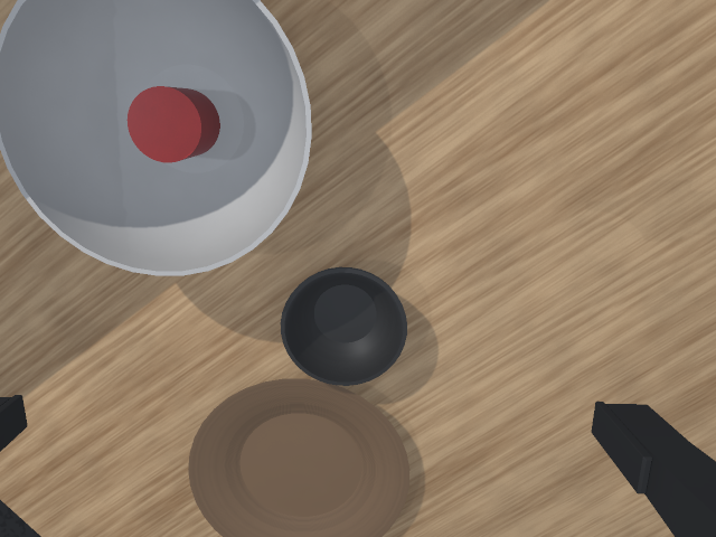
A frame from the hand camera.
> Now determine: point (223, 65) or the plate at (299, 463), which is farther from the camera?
The plate at (299, 463)
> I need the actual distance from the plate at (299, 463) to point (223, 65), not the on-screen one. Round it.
About 32 centimetres
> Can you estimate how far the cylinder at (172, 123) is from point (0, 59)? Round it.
About 9 centimetres
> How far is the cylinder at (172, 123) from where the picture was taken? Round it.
About 33 centimetres
